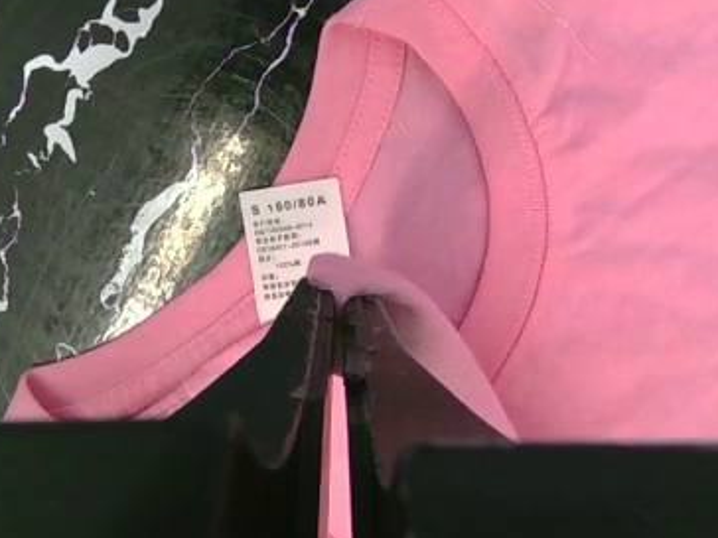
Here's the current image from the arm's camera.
The actual distance between the surface at (85, 298) and the surface at (156, 243) is close to 3.0 centimetres.
The surface at (622, 377) appears at a camera distance of 24.2 centimetres.
The surface at (300, 190) has a depth from the camera of 22.9 centimetres.
The surface at (622, 223) has a depth from the camera of 23.1 centimetres.
The surface at (156, 243) appears at a camera distance of 24.0 centimetres.
The range from the camera to the surface at (715, 288) is 23.5 centimetres.
The surface at (551, 148) appears at a camera distance of 22.6 centimetres.
